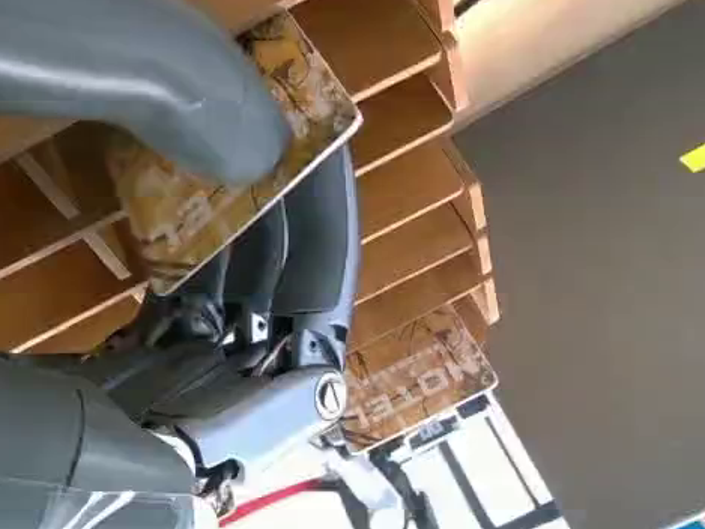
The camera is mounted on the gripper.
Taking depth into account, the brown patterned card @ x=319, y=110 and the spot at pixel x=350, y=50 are 40 mm apart.
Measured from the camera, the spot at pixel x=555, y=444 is 284 mm away.
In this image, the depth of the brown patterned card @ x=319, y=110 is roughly 125 mm.
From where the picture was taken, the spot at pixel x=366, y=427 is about 214 mm away.
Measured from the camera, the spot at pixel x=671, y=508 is 259 mm away.
